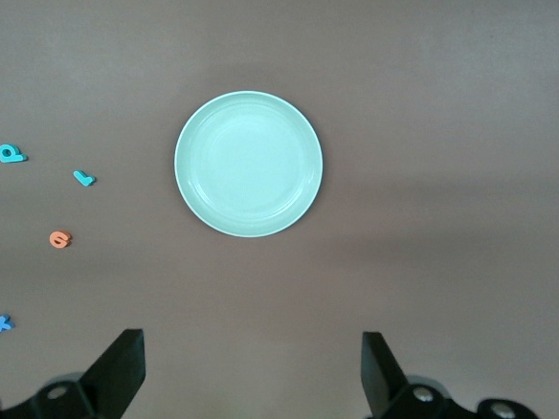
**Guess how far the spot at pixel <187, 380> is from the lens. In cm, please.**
61.1

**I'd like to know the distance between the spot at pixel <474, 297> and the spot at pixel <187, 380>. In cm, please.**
48.0

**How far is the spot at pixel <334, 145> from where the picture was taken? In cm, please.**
51.4

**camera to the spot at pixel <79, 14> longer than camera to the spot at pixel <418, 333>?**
no

